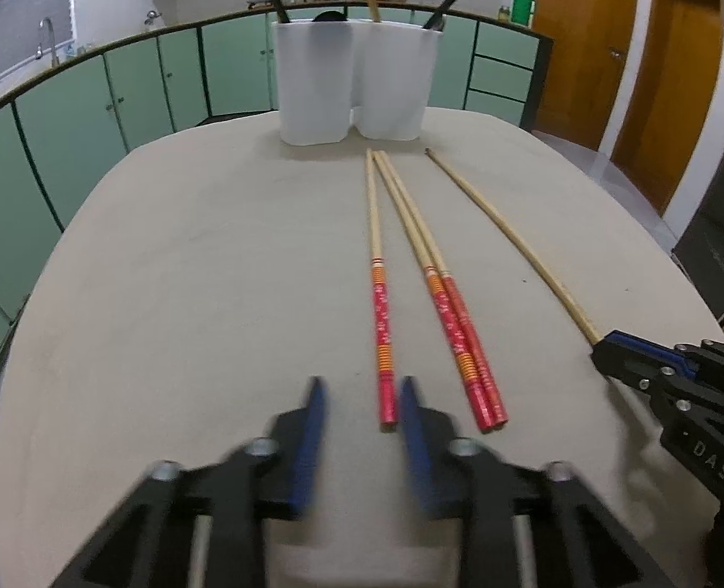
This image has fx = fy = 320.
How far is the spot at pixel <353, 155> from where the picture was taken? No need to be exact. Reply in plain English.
About 27 cm.
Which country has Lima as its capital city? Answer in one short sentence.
Lima is the capital city of Peru.
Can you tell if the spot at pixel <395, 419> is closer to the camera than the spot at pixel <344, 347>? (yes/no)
yes
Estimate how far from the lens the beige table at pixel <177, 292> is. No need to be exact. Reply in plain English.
Roughly 16 cm from the viewpoint.
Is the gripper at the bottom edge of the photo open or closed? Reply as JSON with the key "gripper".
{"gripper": "open"}
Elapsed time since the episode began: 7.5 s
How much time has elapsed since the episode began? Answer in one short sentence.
7.5 s have elapsed since the episode began.
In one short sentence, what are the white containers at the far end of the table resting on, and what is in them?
The white containers are on the table with utensils standing in them.
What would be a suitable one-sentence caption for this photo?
Chopsticks with red patterned ends lie on a pale table in a kitchen as robot grippers reach in.
